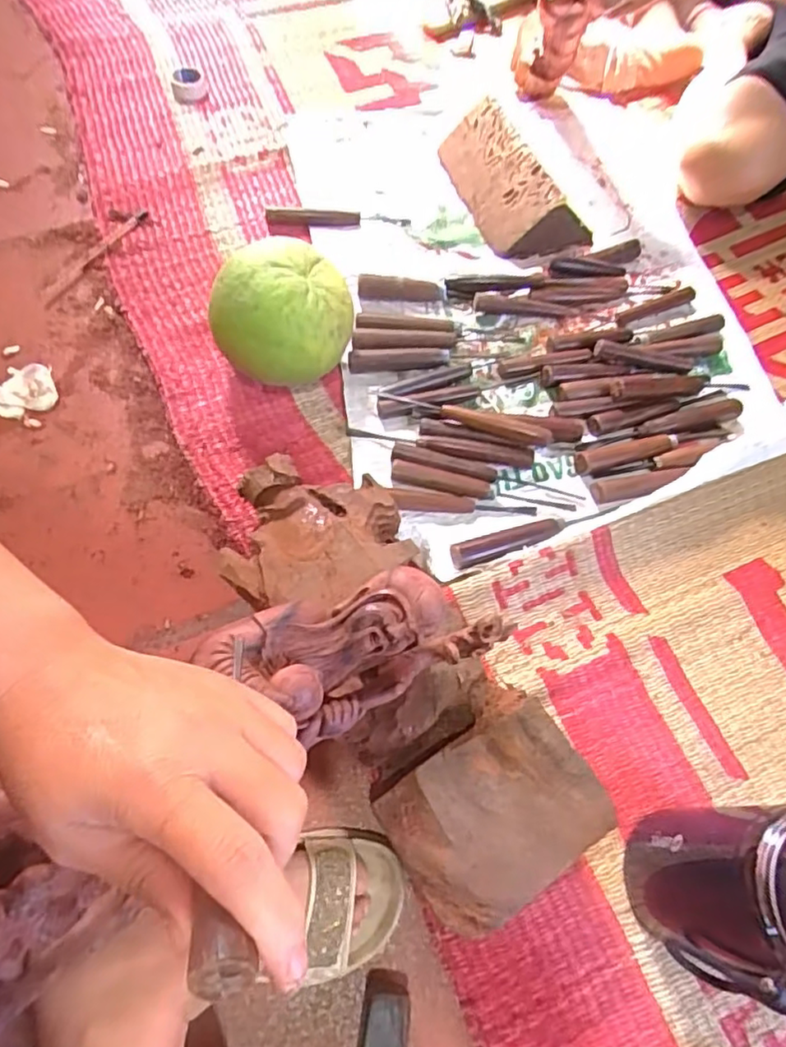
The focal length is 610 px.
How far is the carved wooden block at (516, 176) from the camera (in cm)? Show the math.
Edge pixels: (485, 98), (591, 245)
Actual span ≈ 22.6 cm
Apparent span = √((591 - 485)² + (245 - 98)²) = 181 px
Distance = focal length × actual span / apparent span = 610 × 22.6 / 181 = 76.2 cm
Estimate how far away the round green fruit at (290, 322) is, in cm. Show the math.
Edge pixels: (281, 237), (281, 387)
Actual span ≈ 14.9 cm
Apparent span = 387 - 237 = 150 px
Distance = focal length × actual span / apparent span = 610 × 14.9 / 150 = 60.6 cm
